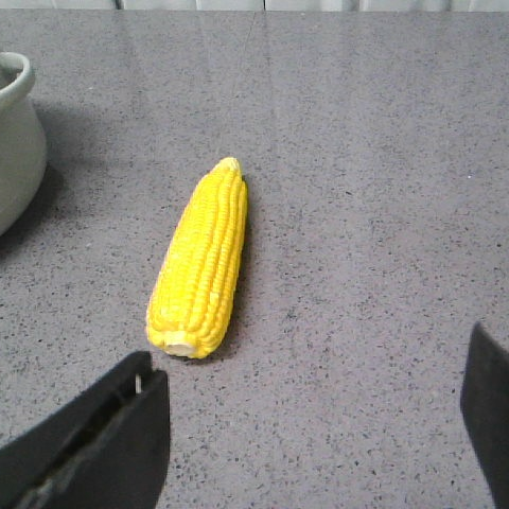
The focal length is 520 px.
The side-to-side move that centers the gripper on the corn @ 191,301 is seven centimetres to the left.
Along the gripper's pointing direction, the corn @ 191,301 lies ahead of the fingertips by eighteen centimetres.
